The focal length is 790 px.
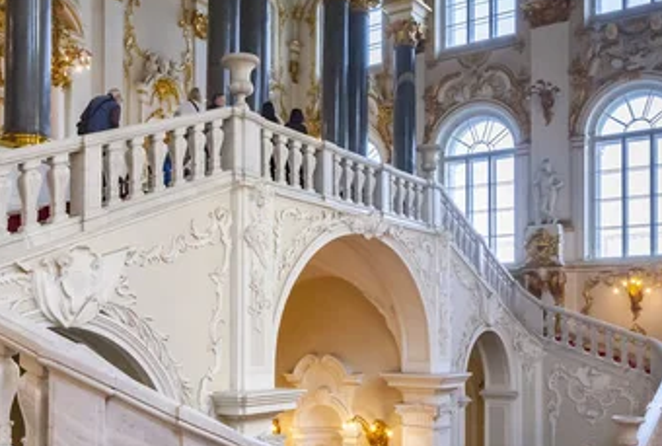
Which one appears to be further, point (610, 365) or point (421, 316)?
point (610, 365)

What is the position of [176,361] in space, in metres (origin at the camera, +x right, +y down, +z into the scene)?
(-1.57, 1.40, 7.84)

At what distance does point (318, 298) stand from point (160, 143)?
829cm

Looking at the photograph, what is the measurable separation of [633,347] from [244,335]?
37.6ft

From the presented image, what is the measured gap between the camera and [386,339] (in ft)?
47.6

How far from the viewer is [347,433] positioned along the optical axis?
1478 centimetres

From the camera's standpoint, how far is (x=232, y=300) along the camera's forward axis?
8.56 meters

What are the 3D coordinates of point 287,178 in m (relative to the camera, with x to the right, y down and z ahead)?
(-0.57, -0.56, 10.11)

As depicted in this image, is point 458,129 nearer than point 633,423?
No

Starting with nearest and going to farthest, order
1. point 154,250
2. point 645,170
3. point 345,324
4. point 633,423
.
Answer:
1. point 154,250
2. point 633,423
3. point 345,324
4. point 645,170

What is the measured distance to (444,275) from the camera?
44.8 ft

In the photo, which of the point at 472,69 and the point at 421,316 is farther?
the point at 472,69

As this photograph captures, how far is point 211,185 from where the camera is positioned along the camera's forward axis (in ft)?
27.3

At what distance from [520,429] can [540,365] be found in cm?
144

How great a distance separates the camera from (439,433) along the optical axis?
43.6ft

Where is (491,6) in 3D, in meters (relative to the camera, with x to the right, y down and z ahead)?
(4.48, -6.04, 23.14)

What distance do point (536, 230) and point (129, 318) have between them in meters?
15.6

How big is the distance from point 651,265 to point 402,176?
9.96 metres

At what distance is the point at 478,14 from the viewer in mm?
23358

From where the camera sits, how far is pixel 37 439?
3.70m

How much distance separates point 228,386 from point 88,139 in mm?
3158

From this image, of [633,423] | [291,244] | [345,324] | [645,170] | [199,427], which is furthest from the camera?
[645,170]

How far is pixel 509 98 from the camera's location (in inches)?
881
